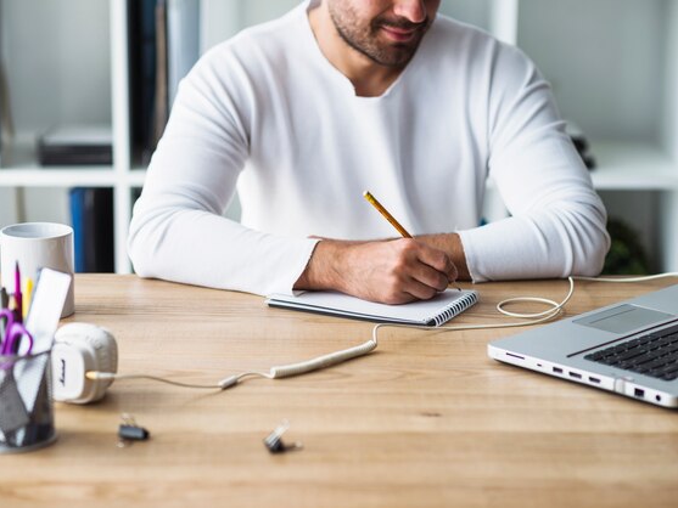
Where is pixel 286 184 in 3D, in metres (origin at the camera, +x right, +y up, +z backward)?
(-0.10, 0.13, -1.95)

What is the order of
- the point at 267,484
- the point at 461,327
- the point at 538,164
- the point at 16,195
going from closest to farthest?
the point at 267,484
the point at 461,327
the point at 538,164
the point at 16,195

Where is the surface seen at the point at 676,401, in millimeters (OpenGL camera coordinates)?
(334, -146, -1040)

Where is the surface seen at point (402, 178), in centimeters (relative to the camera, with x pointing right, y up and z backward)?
(12, 14, -196)

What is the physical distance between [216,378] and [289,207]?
2.90 feet

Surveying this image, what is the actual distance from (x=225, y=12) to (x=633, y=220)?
126 centimetres

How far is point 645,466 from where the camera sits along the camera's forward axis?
0.92 metres

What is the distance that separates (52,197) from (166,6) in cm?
67

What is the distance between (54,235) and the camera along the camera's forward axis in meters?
1.35

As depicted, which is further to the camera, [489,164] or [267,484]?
[489,164]

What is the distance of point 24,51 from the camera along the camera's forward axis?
2.80 meters

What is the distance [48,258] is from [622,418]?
28.0 inches

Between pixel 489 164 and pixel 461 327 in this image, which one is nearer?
pixel 461 327

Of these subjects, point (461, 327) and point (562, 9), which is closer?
point (461, 327)

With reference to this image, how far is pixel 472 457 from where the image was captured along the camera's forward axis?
0.93 meters

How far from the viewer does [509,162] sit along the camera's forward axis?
1906mm

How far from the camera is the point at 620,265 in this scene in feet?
8.95

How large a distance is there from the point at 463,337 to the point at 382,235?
2.35 feet

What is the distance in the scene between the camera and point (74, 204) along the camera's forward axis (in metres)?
2.61

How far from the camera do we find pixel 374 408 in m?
1.04

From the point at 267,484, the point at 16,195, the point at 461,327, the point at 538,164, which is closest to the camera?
the point at 267,484

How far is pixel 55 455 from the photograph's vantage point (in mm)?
929

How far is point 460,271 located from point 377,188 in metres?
0.45
